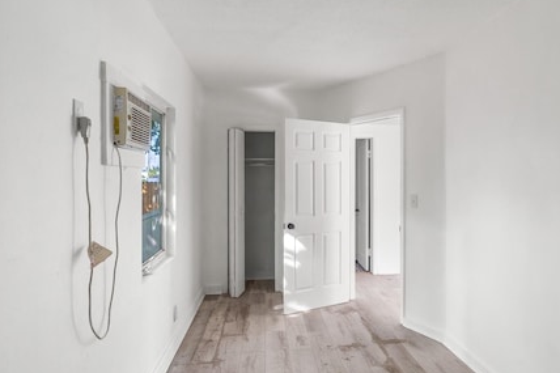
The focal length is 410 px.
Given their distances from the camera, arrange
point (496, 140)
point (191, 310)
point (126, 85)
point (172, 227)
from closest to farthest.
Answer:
point (126, 85)
point (496, 140)
point (172, 227)
point (191, 310)

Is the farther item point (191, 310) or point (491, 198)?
point (191, 310)

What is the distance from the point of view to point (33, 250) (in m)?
1.34

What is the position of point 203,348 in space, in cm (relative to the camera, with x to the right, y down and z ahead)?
(-59, 129, 334)

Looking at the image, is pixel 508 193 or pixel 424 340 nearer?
pixel 508 193

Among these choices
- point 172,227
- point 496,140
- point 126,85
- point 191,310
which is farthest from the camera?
point 191,310

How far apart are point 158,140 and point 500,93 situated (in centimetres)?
242

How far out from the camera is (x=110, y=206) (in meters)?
2.00

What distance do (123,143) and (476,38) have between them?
7.84 feet

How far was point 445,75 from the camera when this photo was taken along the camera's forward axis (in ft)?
10.6

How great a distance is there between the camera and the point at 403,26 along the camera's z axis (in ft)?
9.08

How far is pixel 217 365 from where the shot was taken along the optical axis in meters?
3.03

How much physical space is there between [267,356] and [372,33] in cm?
253

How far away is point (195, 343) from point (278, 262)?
1.66m

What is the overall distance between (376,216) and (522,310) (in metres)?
3.31

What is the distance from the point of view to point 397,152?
5593mm

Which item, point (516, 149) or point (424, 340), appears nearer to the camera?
point (516, 149)

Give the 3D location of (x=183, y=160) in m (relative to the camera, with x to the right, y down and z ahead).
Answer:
(-0.83, -0.23, 3.72)

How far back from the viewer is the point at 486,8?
7.95 ft

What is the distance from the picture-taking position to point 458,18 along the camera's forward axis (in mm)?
2597

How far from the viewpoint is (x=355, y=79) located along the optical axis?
4288 mm

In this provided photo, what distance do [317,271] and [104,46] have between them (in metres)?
3.02

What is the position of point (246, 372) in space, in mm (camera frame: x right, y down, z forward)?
(-223, 1300, 2917)
